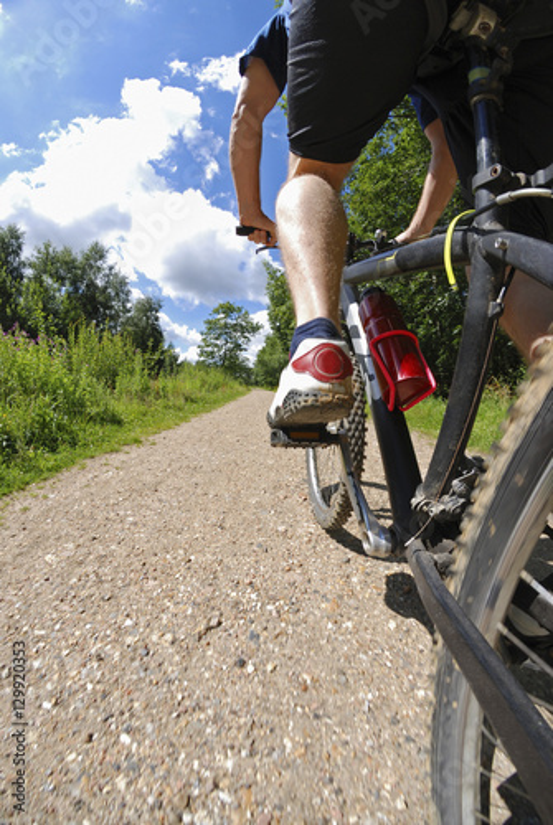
Question: Please tell me the depth of the red water bottle at [395, 352] as seen from the camera.
Answer: 66.3 cm

Question: Can you tell whether the red water bottle at [395, 352] is broader than 9 cm? True or false?
Answer: false

Question: What's the overall length of the red water bottle at [395, 352]?
Answer: 18.1 cm

Question: From this vantage point, how far off is the yellow cable at [448, 248]?
Answer: 56.9 cm

